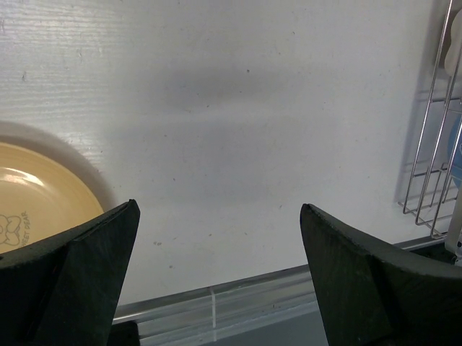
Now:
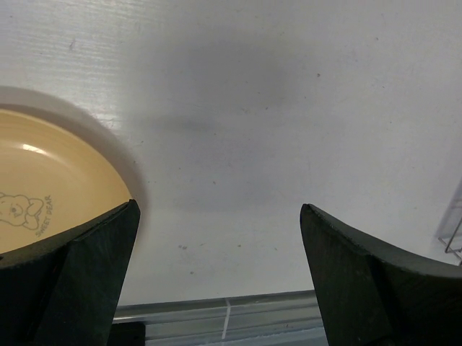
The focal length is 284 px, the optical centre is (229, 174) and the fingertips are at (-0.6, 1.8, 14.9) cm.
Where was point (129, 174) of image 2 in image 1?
[95, 183]
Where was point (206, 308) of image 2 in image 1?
[192, 299]
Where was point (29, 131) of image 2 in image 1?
[2, 157]
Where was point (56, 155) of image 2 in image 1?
[27, 174]
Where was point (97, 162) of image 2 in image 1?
[62, 175]
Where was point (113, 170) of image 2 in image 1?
[78, 180]
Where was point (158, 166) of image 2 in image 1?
[120, 172]
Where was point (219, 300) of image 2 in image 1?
[204, 289]
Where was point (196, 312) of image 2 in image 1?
[183, 304]
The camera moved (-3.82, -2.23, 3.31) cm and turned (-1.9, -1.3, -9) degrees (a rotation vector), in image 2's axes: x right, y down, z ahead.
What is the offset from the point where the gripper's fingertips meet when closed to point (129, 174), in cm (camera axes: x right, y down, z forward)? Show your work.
Same point in image 1: (95, 183)
Lens distortion: small
With the camera's turn undone = (95, 183) rotated by (1.9, 1.3, 9) degrees = (104, 153)
Parallax in x = 104 - 129 = -25 px
Pixels from centre = 104 - 229 = -125 px
Depth = (focal length · move right - pixels from centre · move ahead) / parallax = (284 · (-3.82) - (-125) · 3.31) / (-25) = (-1084.88 - (-413.75)) / (-25) = -671.13 / (-25) = 26.8 cm
Right of the camera = (x - centre x) · depth / focal length = (129 - 229) · 26.8 / 284 = -9.4 cm
Down from the camera = (y - centre y) · depth / focal length = (174 - 174) · 26.8 / 284 = 0.0 cm
Offset = (right, down, depth) - fingertips = (-9.4, 0.0, 26.8) - (-0.6, 1.8, 14.9) = (-8.8, -1.8, 11.9) cm
If I closed now, would that point be between the fingertips? no
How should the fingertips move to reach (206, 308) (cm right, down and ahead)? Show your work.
Same point in image 1: (192, 299)
Lens distortion: small
With the camera's turn undone = (192, 299) rotated by (1.9, 1.3, 9) degrees = (181, 281)
Parallax in y = 281 - 308 = -27 px
Pixels from centre = 281 - 174 = 107 px
Depth = (focal length · move down - pixels from centre · move ahead) / parallax = (284 · (-2.23) - 107 · 3.31) / (-27) = (-633.32 - 354.17) / (-27) = -987.49 / (-27) = 36.6 cm
Right of the camera = (x - centre x) · depth / focal length = (206 - 229) · 36.6 / 284 = -3.0 cm
Down from the camera = (y - centre y) · depth / focal length = (308 - 174) · 36.6 / 284 = 17.3 cm
Offset = (right, down, depth) - fingertips = (-3.0, 17.3, 36.6) - (-0.6, 1.8, 14.9) = (-2.4, 15.5, 21.7) cm
If I closed now, would that point be between the fingertips? no
